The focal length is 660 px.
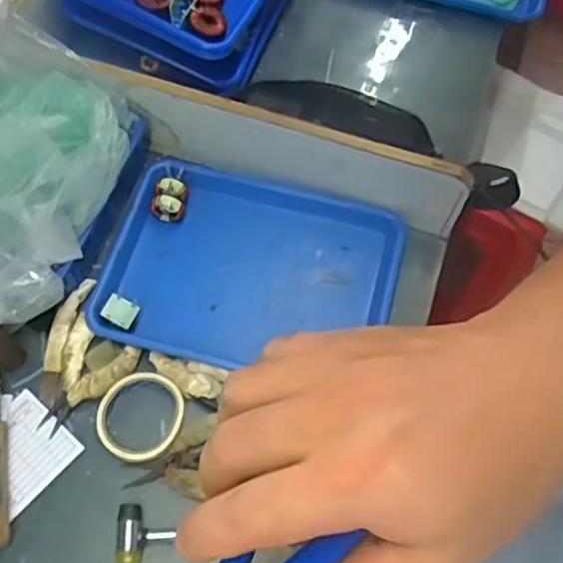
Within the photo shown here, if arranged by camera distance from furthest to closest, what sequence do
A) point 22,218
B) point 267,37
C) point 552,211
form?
1. point 552,211
2. point 267,37
3. point 22,218

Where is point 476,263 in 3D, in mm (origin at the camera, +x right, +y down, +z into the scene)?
(368, -35, 1273)

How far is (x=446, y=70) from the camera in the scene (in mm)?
1000

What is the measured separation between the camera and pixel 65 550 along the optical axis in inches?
26.03

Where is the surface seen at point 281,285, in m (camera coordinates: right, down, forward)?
(0.000, 0.005, 0.811)

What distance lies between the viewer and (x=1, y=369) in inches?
28.57

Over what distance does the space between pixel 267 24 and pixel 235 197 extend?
293 mm

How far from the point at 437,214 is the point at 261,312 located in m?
0.243

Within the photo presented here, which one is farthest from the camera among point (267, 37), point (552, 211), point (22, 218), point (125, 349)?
point (552, 211)

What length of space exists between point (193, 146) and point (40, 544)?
49.8 centimetres

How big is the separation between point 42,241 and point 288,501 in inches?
19.58

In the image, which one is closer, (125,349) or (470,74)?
(125,349)

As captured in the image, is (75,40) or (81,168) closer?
(81,168)

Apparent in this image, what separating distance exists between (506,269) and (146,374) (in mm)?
799

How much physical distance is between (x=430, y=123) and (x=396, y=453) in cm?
89.5

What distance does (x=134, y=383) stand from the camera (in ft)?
2.383

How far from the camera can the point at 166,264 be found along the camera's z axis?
788 millimetres

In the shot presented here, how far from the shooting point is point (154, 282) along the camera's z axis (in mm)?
767

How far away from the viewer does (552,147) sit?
121.0 centimetres

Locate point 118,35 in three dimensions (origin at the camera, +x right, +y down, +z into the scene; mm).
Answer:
(-211, -319, 836)

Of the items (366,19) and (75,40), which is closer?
(75,40)

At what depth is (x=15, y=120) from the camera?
0.711 meters

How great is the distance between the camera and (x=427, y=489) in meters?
0.222
